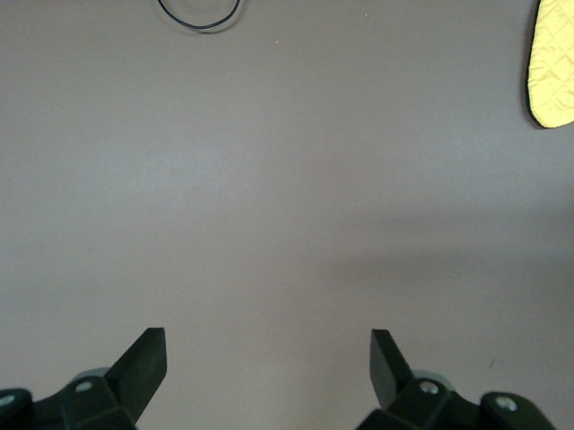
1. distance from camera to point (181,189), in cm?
That's 60.4 cm.
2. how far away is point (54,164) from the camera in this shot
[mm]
I'd say 604 mm.
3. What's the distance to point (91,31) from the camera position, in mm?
585 mm from the camera.
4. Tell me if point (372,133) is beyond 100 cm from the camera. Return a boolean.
false
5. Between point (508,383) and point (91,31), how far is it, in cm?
Around 96.0 cm, point to point.
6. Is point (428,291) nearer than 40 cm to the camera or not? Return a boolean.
false
